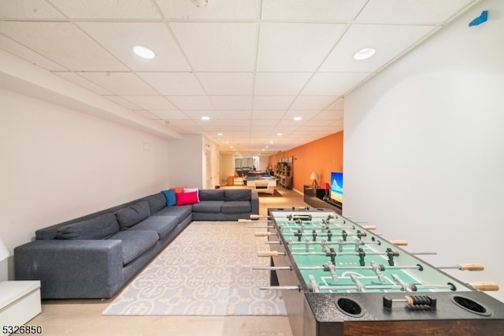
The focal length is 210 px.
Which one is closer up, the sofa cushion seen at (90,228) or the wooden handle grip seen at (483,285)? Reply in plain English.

The wooden handle grip is closest.

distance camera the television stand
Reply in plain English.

Roughly 13.6 feet from the viewpoint.

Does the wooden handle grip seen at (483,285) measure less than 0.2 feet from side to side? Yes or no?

Yes

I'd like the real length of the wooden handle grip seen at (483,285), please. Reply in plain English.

Maybe 0.5 feet.

